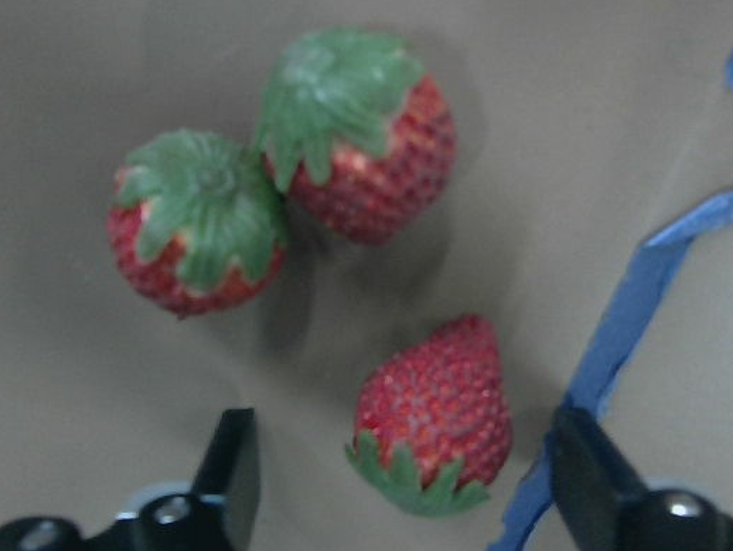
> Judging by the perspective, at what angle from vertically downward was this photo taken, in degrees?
23
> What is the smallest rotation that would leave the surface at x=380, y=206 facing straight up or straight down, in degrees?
30
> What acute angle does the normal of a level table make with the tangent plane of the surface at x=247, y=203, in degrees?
48
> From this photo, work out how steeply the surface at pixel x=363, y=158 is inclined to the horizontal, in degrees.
3
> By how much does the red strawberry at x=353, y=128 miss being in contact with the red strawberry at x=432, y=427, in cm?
2.6
